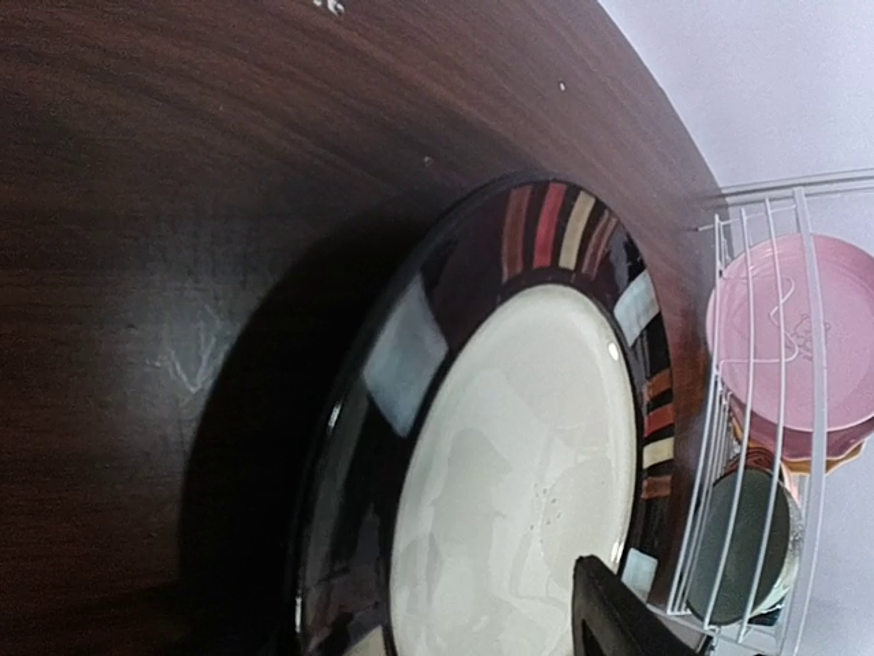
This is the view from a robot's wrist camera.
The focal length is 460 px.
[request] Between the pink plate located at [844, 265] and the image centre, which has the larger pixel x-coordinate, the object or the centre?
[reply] The object.
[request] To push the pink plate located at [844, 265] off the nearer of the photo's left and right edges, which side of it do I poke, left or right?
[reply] Left.
